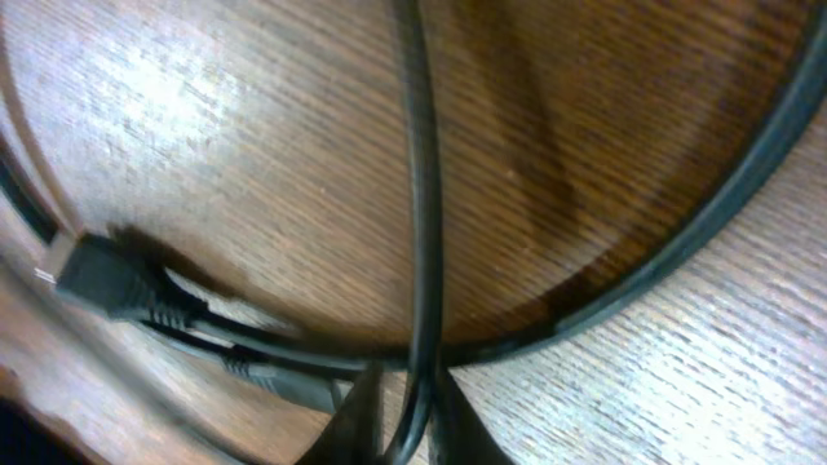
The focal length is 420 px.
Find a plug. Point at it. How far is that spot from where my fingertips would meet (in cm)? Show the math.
Where the fingertips would meet: pixel (408, 386), depth ≈ 9.5 cm
Plug: pixel (105, 278), depth ≈ 12.1 cm
Forward = object depth - fingertip depth = 12.1 - 9.5 = 2.6 cm
Right of the fingertips ≈ -8.8 cm
Down from the fingertips ≈ -2.1 cm
Distance = sqrt(forward^2 + right^2 + down^2) = sqrt(2.6^2 + (-8.8)^2 + (-2.1)^2) = 9.4 cm
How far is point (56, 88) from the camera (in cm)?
11.6
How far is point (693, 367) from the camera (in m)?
0.08
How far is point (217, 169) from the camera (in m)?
0.11
